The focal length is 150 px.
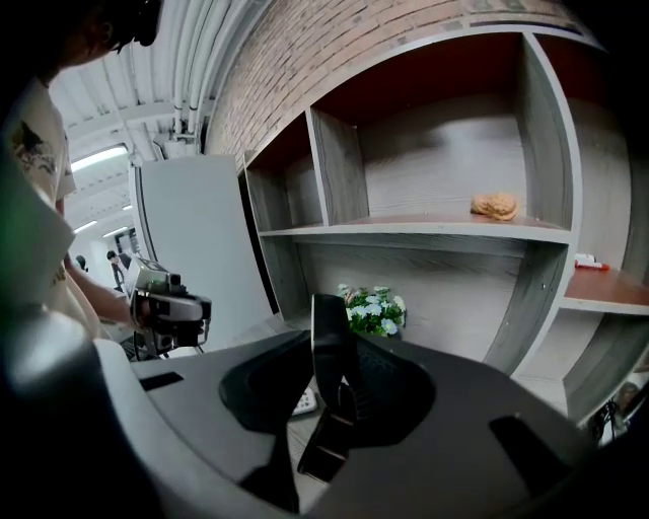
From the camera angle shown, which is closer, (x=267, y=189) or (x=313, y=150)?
(x=313, y=150)

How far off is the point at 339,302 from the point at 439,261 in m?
0.257

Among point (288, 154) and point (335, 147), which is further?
point (288, 154)

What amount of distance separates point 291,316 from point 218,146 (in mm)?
1747

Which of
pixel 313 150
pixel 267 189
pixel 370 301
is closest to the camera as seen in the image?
pixel 313 150

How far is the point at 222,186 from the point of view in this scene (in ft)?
2.192

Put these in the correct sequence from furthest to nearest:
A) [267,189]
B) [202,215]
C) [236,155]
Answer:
[236,155], [202,215], [267,189]

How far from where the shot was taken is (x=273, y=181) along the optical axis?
1.543 ft

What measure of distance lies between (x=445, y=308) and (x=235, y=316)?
967mm

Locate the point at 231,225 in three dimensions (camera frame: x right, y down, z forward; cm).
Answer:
(-51.6, -17.3, 73.5)

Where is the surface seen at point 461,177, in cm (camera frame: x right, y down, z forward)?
(21.8, -13.0, 18.6)

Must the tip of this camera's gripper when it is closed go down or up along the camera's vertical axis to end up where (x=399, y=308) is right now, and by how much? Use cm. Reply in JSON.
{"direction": "down", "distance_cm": 5.7}

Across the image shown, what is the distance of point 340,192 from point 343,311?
0.218m

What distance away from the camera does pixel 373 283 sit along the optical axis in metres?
0.384

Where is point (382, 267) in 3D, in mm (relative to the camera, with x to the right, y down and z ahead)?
(129, 22, 349)

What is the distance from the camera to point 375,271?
0.368 meters

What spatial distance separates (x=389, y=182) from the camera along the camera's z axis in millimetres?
277

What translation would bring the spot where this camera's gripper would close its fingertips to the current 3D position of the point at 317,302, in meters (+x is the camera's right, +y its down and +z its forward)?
(0.000, -0.023, -0.006)

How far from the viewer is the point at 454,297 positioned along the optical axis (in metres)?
0.249

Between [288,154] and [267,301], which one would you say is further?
[267,301]

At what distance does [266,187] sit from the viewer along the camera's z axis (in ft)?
1.495

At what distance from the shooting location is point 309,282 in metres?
0.593

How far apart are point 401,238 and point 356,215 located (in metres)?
0.098

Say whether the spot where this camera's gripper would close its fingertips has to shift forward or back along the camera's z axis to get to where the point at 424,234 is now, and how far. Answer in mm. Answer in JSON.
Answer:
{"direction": "forward", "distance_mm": 139}

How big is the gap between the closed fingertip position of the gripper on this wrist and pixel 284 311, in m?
0.496

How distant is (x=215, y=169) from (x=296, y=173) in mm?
547

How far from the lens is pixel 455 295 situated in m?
0.247
